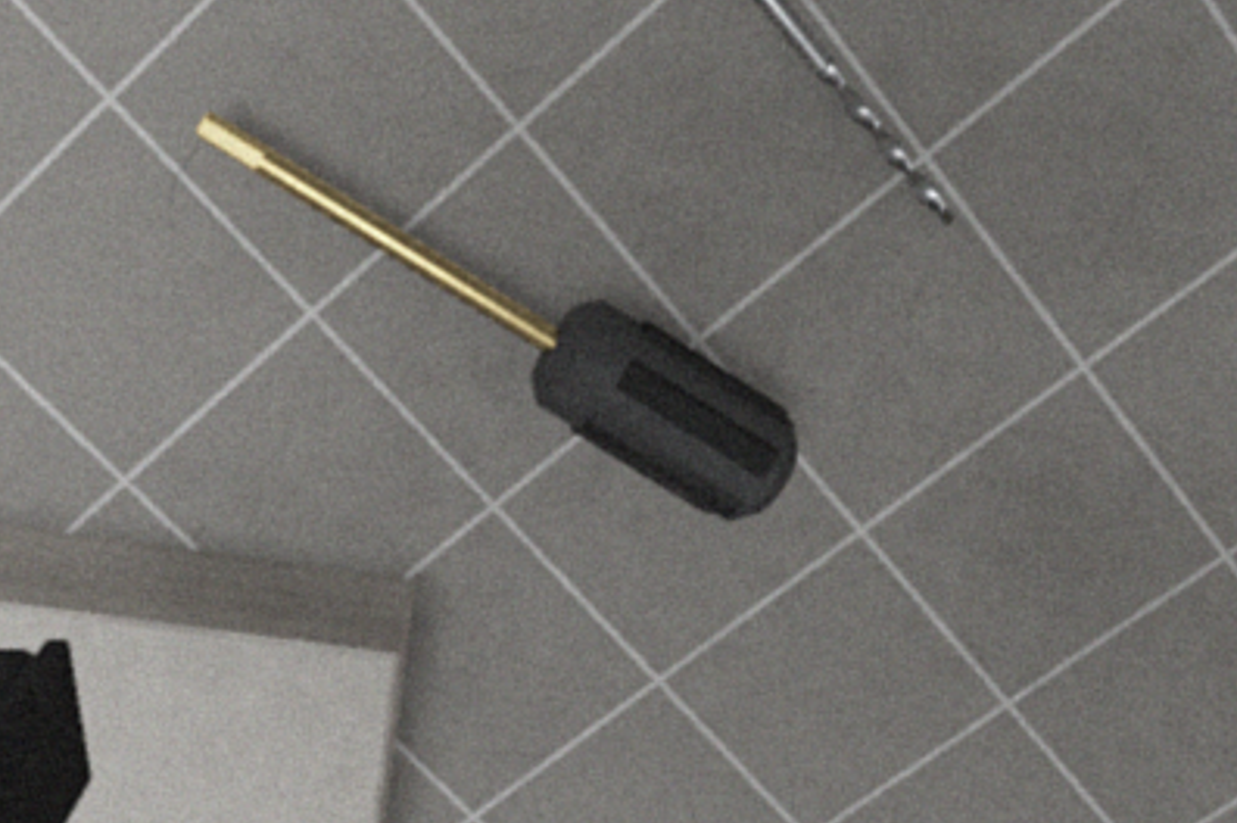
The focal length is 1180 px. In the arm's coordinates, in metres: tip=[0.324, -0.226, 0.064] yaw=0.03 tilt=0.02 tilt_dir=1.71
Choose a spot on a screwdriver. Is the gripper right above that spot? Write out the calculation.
Screwdriver: at (590, 366)
Where the gripper would land: (608, 400)
Error right in the picture ~ -0.003 m
Error up in the picture ~ 0.005 m
Picture right, in the arm's axes = (cos(yaw), sin(yaw)) = (cos(0.03), sin(0.03)) = (1.000, 0.030)
Picture up, in the arm's axes = (-sin(yaw), cos(yaw)) = (-0.030, 1.000)
Move = error right * picture right + error up * picture up = -0.003 * (1.000, 0.030) + 0.005 * (-0.030, 1.000) = (-0.003, 0.005) m
Target = tip + move = (0.324, -0.226) + (-0.003, 0.005) = (0.321, -0.221) m
Distance to move = sqrt((-0.003)**2 + 0.005**2) = 0.006 m
Lined up (within 0.02 m)? 0.006 < 0.02, so yes
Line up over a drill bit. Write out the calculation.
Drill bit: at (824, 63)
Where the gripper would land: (608, 400)
Error right in the picture ~ 0.032 m
Error up in the picture ~ 0.046 m
Picture right, in the arm's axes = (cos(yaw), sin(yaw)) = (cos(0.03), sin(0.03)) = (1.000, 0.030)
Picture up, in the arm's axes = (-sin(yaw), cos(yaw)) = (-0.030, 1.000)
Move = error right * picture right + error up * picture up = 0.032 * (1.000, 0.030) + 0.046 * (-0.030, 1.000) = (0.031, 0.047) m
Target = tip + move = (0.324, -0.226) + (0.031, 0.047) = (0.355, -0.179) m
Distance to move = sqrt(0.031**2 + 0.047**2) = 0.056 m
Lined up to begin with (within 0.02 m)? 0.056 >= 0.02, so no
